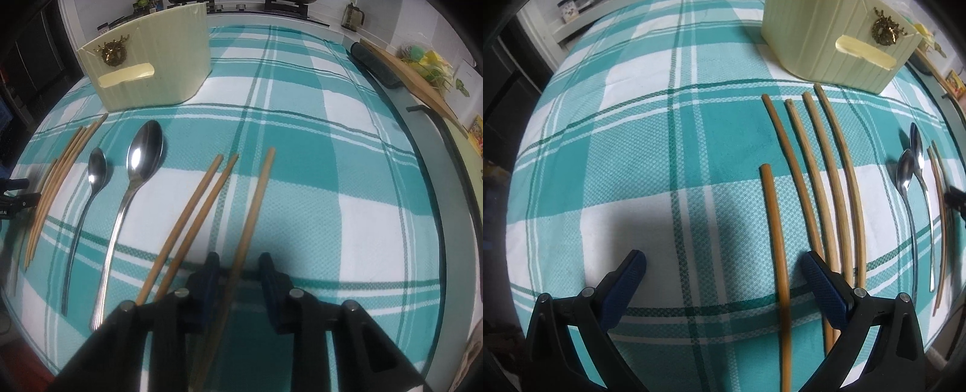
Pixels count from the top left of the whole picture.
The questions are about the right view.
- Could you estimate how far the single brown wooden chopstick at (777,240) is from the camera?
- About 109 millimetres.
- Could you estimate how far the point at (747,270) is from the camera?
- About 106 millimetres.
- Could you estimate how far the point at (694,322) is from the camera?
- About 98 millimetres.
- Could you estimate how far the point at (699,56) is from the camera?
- About 155 millimetres.
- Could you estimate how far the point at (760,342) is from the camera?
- About 93 millimetres.
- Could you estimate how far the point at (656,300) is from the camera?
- About 101 millimetres.
